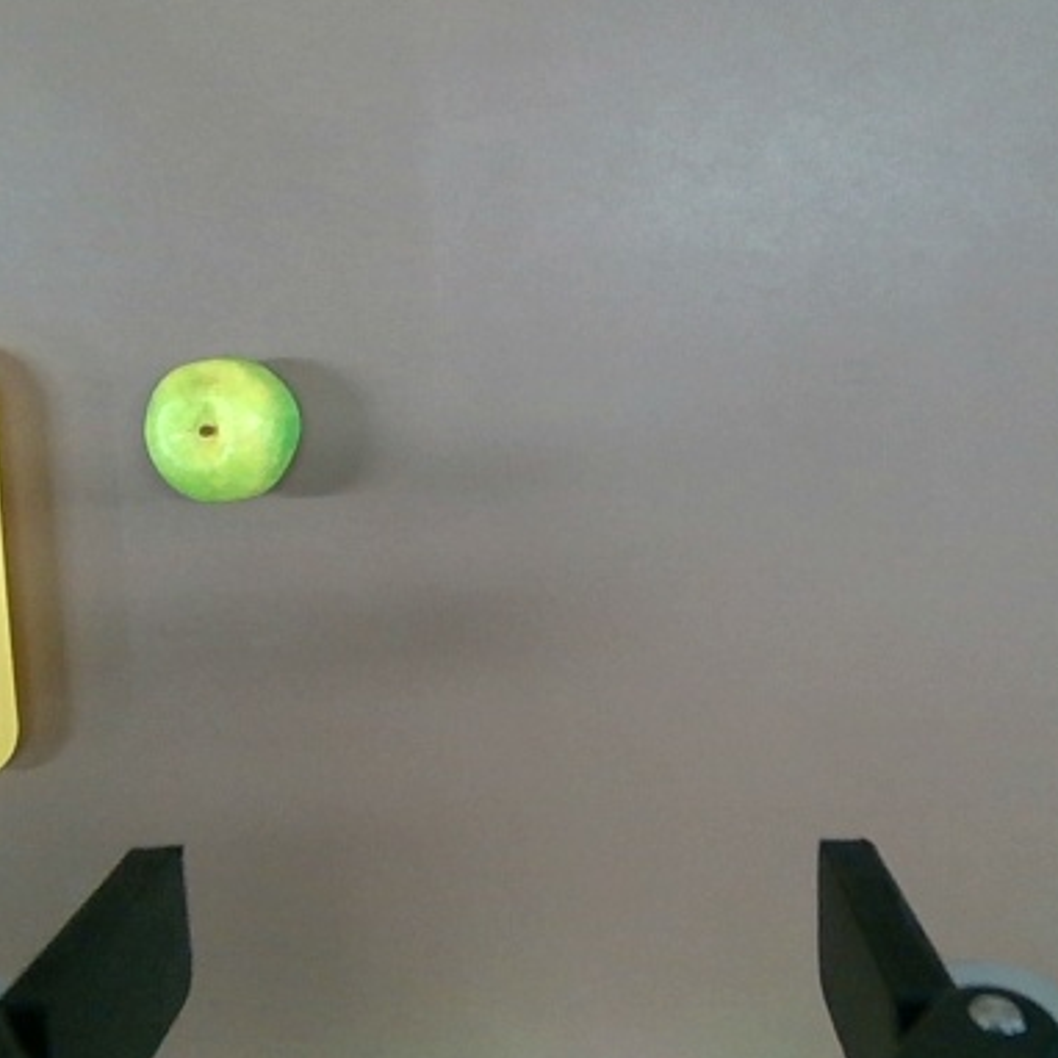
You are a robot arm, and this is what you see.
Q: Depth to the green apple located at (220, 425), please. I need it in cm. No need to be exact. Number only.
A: 57
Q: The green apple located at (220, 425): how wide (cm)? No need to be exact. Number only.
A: 8
